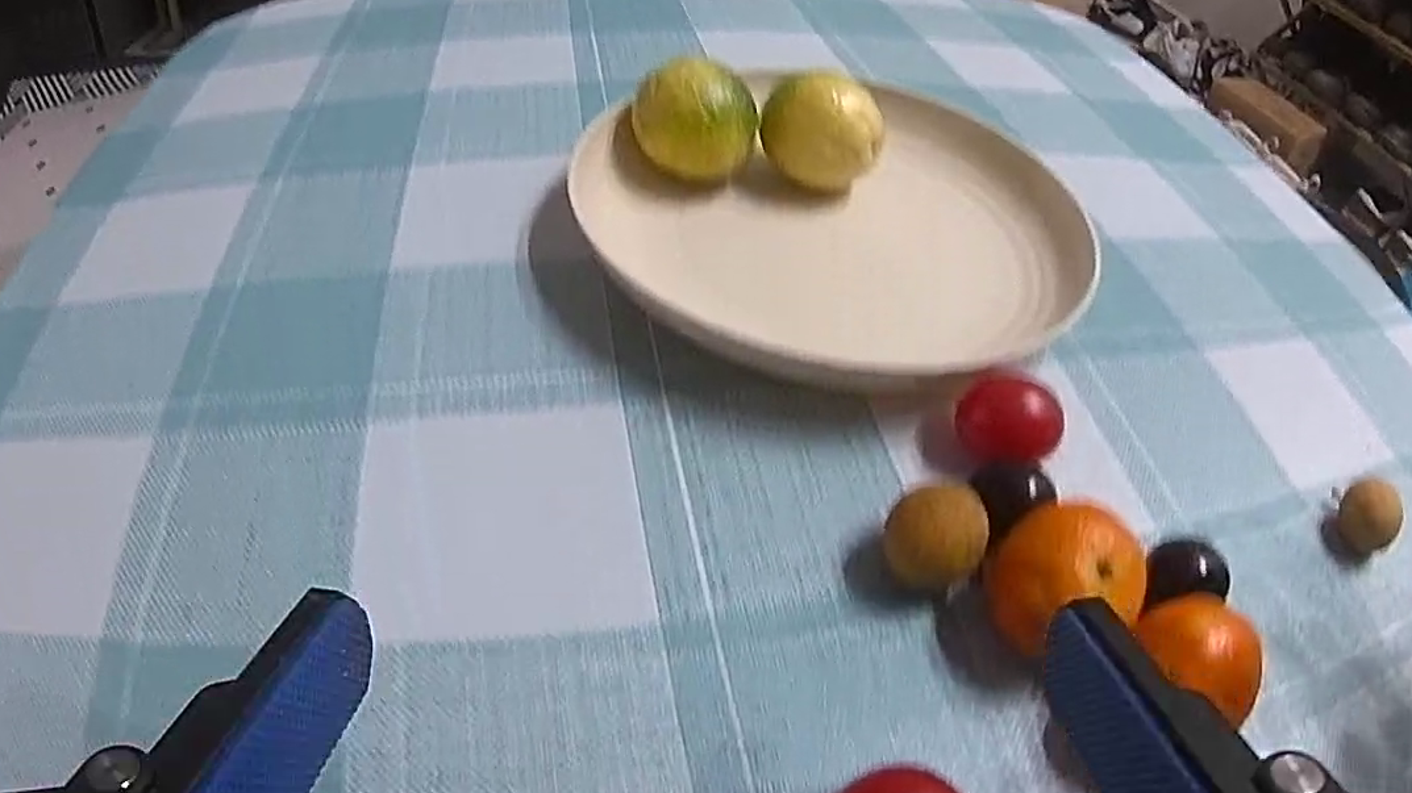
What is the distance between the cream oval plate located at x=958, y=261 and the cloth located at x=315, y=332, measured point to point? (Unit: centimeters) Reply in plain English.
Just about 26.1 cm.

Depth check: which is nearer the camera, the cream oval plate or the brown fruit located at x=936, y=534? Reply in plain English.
Looks like the brown fruit.

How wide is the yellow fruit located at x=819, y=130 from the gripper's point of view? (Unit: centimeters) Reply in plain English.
Close to 5.3 cm.

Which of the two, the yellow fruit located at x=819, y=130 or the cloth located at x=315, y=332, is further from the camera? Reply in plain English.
The yellow fruit, it's more distant.

